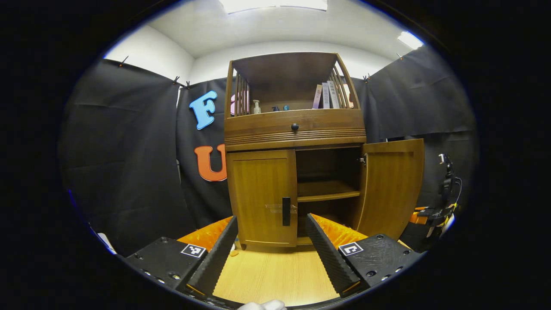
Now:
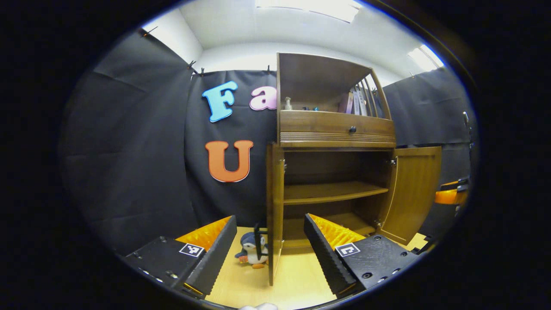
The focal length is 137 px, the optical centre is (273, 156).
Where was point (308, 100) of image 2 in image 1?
[280, 99]
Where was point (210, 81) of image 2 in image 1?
[195, 92]
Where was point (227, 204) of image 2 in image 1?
[215, 200]
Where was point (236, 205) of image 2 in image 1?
[222, 201]
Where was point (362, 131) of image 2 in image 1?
[312, 127]
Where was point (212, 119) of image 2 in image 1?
[198, 127]
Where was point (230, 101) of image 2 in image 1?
[212, 110]
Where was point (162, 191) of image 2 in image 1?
[159, 189]
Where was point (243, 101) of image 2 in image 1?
[223, 108]
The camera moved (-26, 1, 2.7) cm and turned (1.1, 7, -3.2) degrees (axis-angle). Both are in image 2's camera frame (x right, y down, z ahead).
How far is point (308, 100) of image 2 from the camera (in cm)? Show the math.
Match in image 1: (280, 99)
Lens distortion: too large to triangulate
Depth ~ 82.0 cm
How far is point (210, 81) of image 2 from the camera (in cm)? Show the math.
Match in image 1: (195, 92)
Lens distortion: too large to triangulate
Depth ~ 80.7 cm
